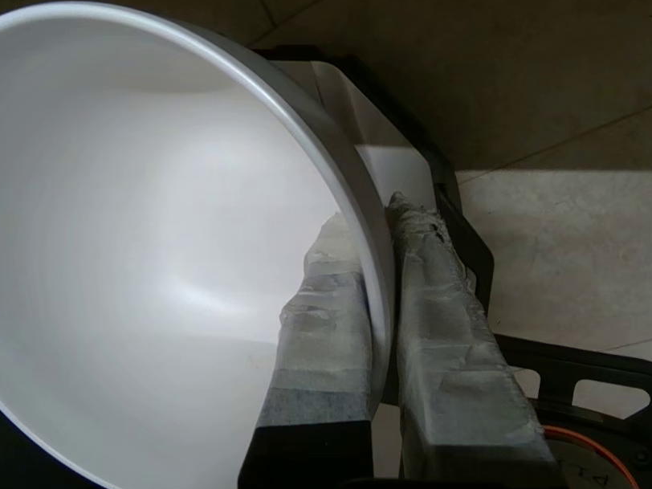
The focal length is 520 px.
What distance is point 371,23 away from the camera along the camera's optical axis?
2.152 ft

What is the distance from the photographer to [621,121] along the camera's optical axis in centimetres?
61.1

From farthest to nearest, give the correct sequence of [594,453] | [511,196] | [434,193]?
[511,196]
[434,193]
[594,453]

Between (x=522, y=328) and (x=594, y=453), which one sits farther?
(x=522, y=328)

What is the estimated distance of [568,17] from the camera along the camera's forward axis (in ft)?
1.920

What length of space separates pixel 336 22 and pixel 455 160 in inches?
9.43

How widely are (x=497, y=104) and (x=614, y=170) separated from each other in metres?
0.168

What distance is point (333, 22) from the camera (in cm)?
67.0

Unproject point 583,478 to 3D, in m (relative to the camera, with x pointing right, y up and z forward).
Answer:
(0.124, -0.113, 0.244)

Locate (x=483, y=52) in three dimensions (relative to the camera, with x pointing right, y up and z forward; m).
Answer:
(0.194, 0.236, 0.630)

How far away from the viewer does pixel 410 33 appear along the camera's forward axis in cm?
64.6

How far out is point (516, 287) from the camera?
0.740m

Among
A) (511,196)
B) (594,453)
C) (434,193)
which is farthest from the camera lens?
(511,196)

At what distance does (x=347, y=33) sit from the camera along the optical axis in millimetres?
670

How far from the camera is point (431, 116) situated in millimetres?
681

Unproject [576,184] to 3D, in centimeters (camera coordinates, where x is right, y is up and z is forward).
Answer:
(32.3, 7.8, 65.7)

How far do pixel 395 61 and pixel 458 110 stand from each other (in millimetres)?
104

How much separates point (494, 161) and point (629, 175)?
16.5 cm

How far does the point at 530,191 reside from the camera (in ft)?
2.232

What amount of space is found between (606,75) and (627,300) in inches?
11.99

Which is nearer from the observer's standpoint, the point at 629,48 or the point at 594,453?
the point at 594,453

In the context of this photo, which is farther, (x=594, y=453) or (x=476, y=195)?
(x=476, y=195)

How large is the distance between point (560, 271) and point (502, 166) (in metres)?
0.172
